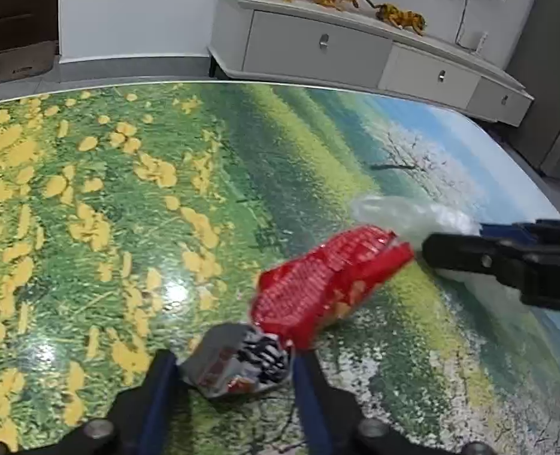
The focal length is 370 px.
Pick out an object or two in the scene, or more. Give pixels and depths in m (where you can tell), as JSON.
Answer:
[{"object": "red snack wrapper", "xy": [332, 284], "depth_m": 0.137}, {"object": "landscape-printed table", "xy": [32, 231], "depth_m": 0.148}, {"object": "clear plastic bag", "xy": [396, 215]}]

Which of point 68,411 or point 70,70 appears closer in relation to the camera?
point 68,411

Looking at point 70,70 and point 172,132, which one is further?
point 70,70

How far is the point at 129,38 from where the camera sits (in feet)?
4.010

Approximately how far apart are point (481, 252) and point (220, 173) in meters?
0.147

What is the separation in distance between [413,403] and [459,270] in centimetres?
7.3

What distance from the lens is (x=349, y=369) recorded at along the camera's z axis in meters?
0.141

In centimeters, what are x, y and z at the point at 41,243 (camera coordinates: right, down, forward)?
(-11.0, 0.6, 14.5)

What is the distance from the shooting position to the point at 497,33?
168.8 centimetres

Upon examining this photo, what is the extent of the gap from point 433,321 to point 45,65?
5.786 ft

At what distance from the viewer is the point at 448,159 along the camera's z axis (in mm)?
311

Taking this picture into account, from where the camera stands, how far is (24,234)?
5.75 inches

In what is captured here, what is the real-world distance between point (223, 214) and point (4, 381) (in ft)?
0.424

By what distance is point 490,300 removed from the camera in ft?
0.621

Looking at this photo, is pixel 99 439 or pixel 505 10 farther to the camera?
pixel 505 10

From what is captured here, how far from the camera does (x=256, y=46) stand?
3.724ft

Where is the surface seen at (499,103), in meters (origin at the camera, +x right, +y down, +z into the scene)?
(1.221, -0.704, 1.694)

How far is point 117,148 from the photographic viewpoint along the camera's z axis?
0.676ft
